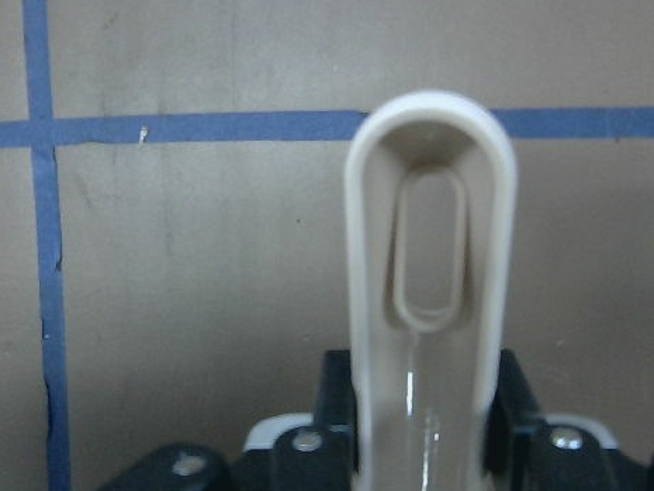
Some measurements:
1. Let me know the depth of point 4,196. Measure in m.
around 0.261 m
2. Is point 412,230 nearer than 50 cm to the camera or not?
yes
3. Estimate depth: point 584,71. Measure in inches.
around 8.0 in
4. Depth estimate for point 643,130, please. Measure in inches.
around 7.9 in
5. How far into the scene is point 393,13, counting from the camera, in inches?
around 8.5 in
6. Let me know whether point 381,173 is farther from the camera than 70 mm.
yes
